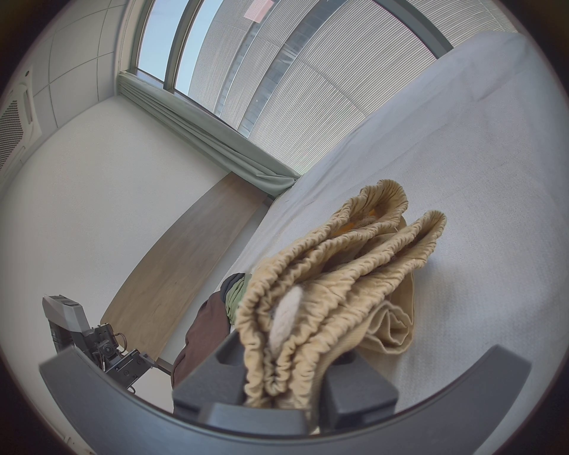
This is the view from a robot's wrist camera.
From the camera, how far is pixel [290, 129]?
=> 96.8 cm.
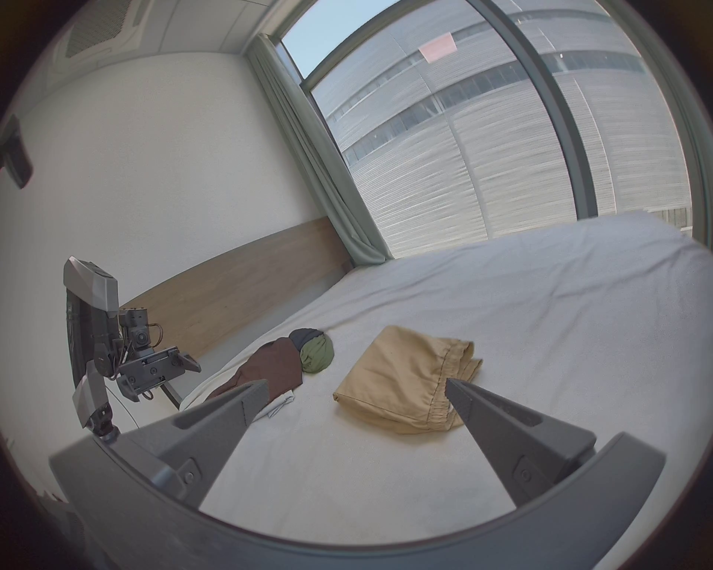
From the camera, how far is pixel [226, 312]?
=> 86.6 cm.
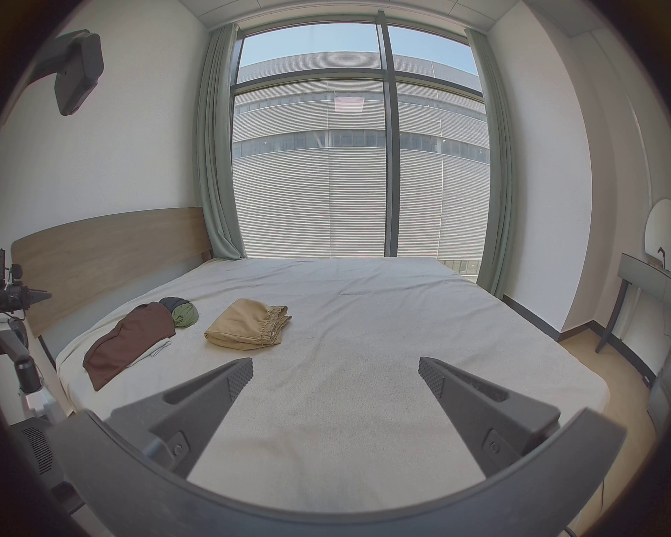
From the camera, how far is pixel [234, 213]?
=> 137.3 cm.
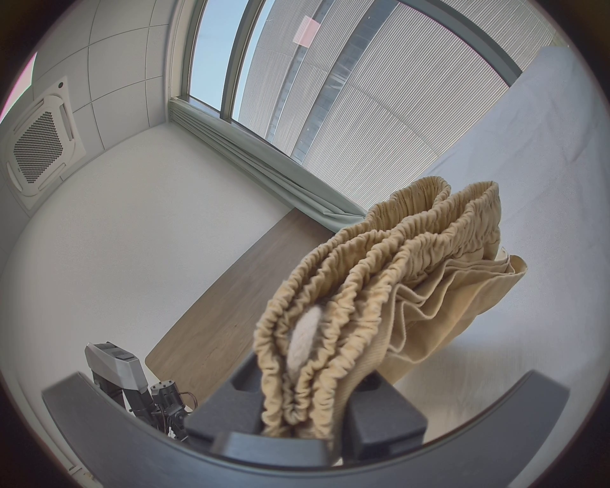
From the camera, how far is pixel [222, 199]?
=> 119.1 cm.
